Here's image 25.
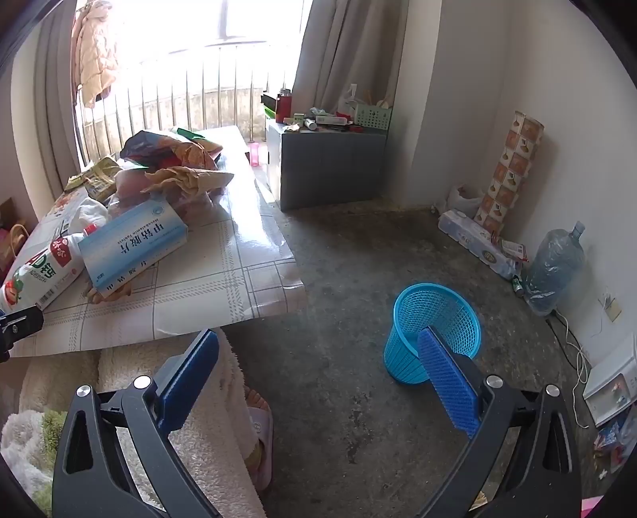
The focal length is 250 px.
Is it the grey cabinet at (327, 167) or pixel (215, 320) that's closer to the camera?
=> Pixel (215, 320)
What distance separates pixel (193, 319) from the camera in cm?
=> 19.2 centimetres
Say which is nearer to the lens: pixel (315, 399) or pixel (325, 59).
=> Pixel (315, 399)
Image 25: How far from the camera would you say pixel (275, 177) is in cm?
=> 118.3 centimetres
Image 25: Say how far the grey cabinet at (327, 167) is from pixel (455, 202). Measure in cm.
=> 79.3 centimetres
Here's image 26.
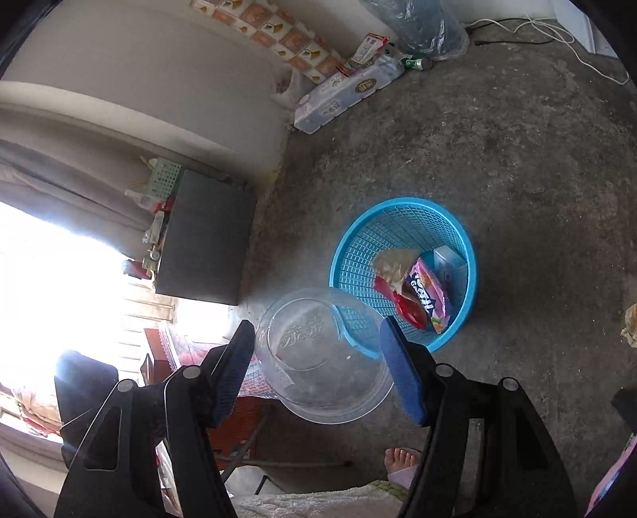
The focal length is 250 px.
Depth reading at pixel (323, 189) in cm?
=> 83.4 centimetres
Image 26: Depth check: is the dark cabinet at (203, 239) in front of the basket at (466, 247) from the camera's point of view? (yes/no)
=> No
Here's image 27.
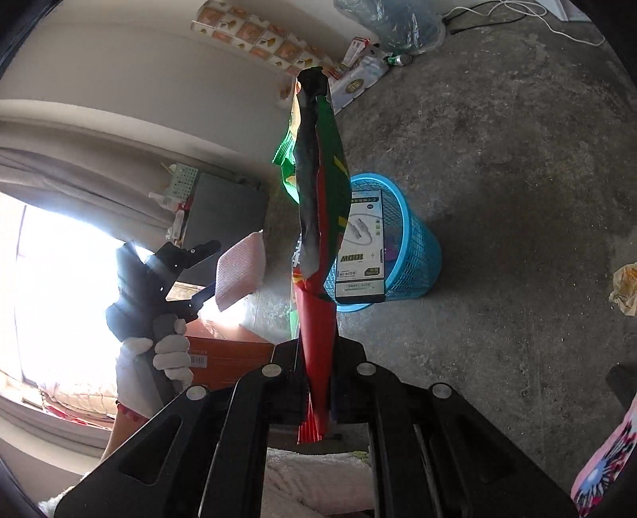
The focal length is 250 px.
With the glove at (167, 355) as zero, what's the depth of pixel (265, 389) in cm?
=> -14.2 centimetres
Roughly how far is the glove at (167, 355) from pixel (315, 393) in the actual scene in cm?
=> 21.2 centimetres
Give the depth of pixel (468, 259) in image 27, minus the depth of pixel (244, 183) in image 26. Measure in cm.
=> -77.0 centimetres
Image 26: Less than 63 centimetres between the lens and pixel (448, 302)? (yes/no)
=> Yes
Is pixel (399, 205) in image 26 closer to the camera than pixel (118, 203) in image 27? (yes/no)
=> Yes
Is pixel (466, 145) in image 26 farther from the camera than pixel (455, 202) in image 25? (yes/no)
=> No
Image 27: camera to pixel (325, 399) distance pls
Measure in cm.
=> 8.2 centimetres
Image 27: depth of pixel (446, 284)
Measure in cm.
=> 47.8 centimetres
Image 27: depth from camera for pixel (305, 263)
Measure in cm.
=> 7.6 centimetres
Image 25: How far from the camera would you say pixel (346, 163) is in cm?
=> 115.6 centimetres
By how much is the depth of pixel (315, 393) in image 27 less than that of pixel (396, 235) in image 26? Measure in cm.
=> 36.0 centimetres
